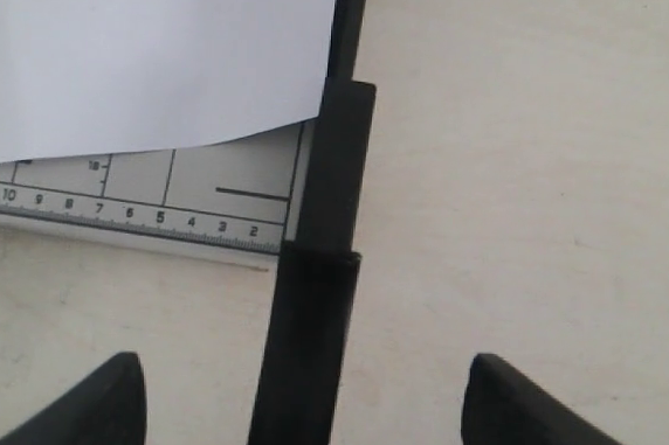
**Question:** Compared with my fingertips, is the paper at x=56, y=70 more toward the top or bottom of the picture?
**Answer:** top

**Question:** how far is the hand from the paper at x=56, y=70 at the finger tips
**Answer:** 13.9 cm

